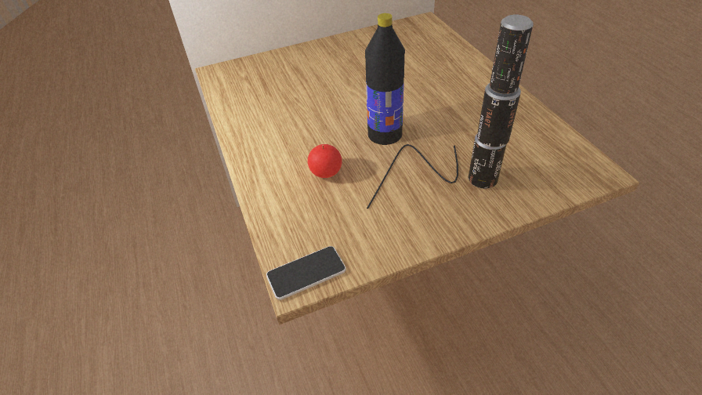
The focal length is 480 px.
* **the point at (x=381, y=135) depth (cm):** 116.8
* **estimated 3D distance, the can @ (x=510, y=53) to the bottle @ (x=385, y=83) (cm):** 30.7
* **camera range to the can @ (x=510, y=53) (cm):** 82.7
